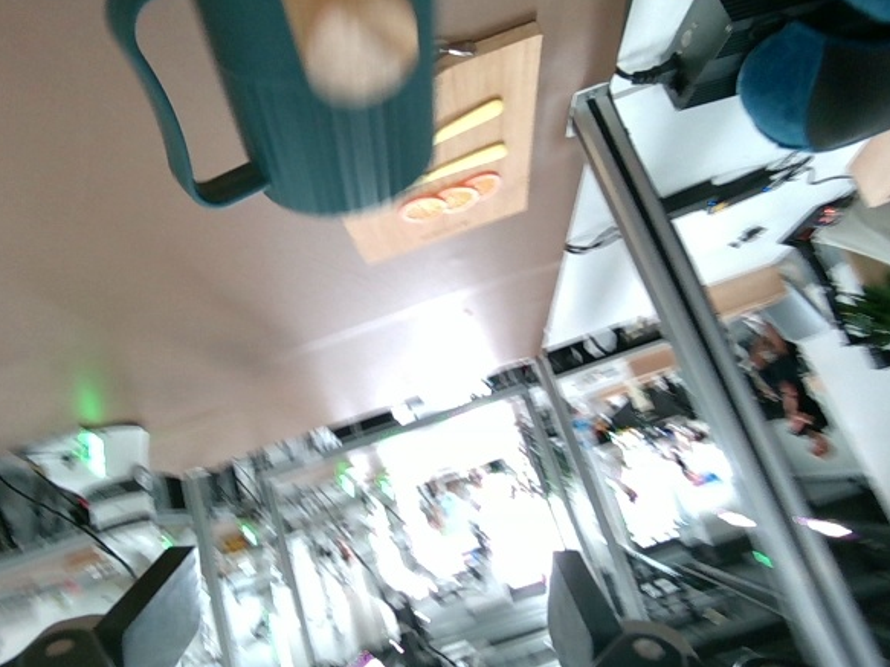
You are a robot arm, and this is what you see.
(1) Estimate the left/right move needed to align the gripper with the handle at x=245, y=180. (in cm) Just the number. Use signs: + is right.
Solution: -4.3
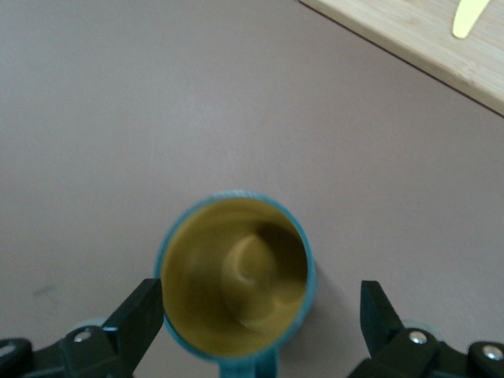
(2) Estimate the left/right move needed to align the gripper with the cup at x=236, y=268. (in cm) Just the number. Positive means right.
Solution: -2.6
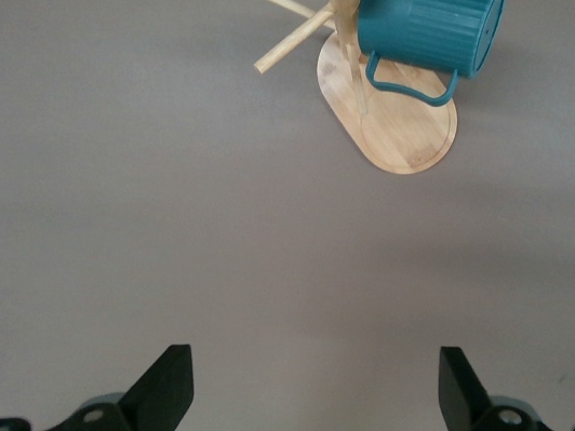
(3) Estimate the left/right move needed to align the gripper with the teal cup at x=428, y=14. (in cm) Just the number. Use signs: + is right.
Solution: 7.4
